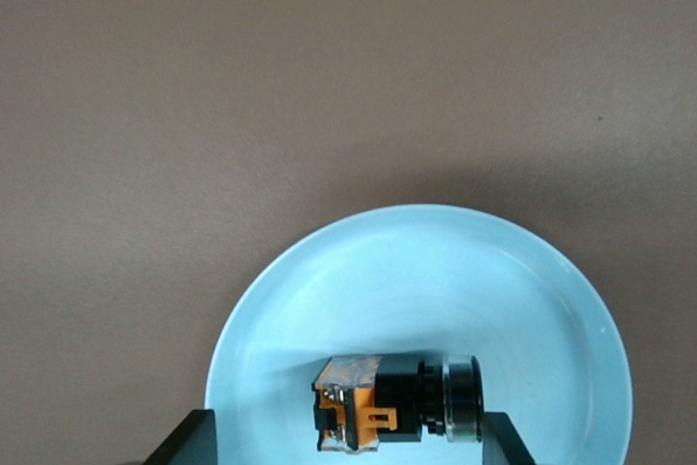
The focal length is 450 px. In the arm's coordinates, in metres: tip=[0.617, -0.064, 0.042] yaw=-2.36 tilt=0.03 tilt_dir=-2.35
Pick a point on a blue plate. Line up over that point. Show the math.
Blue plate: pixel (450, 280)
Where the gripper would land: (350, 424)
Error right in the picture: about 0.045 m
Error up in the picture: about 0.051 m
Picture right, in the arm's axes = (cos(yaw), sin(yaw)) = (cos(-2.36), sin(-2.36)) = (-0.710, -0.704)
Picture up, in the arm's axes = (-sin(yaw), cos(yaw)) = (0.704, -0.710)
Move = error right * picture right + error up * picture up = 0.045 * (-0.710, -0.704) + 0.051 * (0.704, -0.710) = (0.004, -0.068) m
Goal = tip + move = (0.617, -0.064) + (0.004, -0.068) = (0.621, -0.132) m
Length of the move = sqrt(0.004^2 + (-0.068)^2) = 0.068 m
Lined up to begin with (within 0.02 m)? 0.068 >= 0.02, so no
